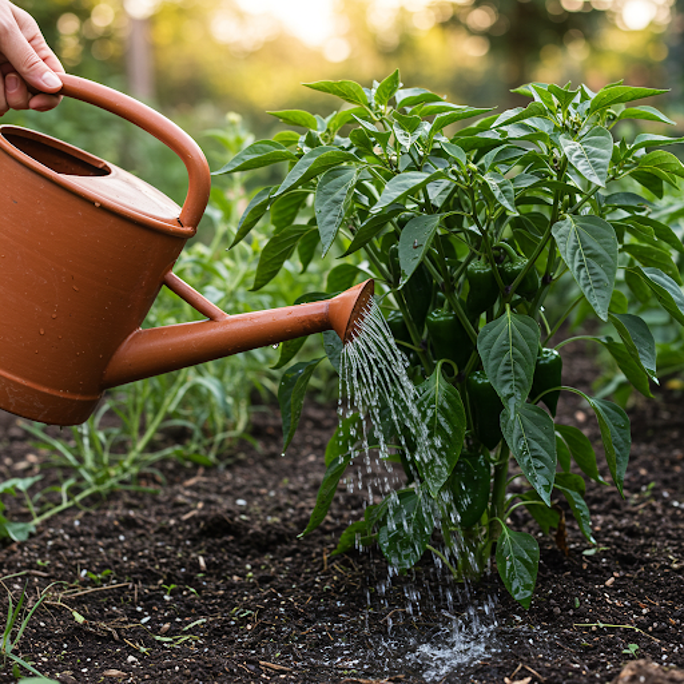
Tell me how far it is between the point at <152, 231> and the green stalk located at <498, 492>. In mm, please. 428
Measure how far the watering can spout located at <231, 333> and the green leaf located at <441, 429> are from each other. In mm, please. 205
Out of the watering can spout located at <231, 333> and the point at <120, 552>, which is closer in? watering can spout located at <231, 333>
